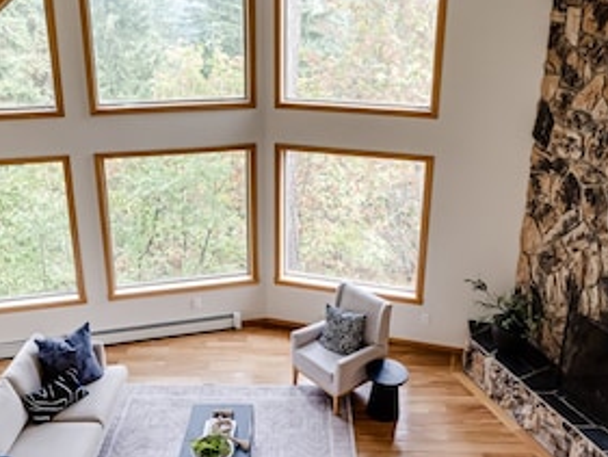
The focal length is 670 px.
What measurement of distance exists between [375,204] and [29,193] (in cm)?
346

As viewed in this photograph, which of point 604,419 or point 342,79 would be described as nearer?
point 604,419

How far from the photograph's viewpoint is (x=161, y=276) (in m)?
7.20

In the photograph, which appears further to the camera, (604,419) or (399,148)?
(399,148)

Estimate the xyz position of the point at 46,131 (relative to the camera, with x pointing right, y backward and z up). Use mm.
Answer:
(-2439, -6209, 926)

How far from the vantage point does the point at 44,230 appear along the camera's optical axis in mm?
6642

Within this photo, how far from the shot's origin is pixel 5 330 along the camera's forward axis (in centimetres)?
678

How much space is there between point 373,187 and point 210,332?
7.94 ft

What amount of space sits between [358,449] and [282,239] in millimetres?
2443

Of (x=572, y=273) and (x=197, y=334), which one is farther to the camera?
(x=197, y=334)

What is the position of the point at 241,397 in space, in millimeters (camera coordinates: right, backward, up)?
(-595, -6339, -1576)

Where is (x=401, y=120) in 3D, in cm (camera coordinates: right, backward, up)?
(93, -635, 104)

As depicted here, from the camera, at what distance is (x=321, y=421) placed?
600 centimetres

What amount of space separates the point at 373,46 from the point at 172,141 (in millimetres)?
2178

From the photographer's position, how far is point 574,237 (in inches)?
230

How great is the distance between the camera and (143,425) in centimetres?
591

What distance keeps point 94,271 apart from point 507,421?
423cm

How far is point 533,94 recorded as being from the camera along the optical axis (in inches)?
234

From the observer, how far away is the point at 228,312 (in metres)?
7.44

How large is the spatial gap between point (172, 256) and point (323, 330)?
1893 millimetres

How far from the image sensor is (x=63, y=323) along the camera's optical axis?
6943 mm
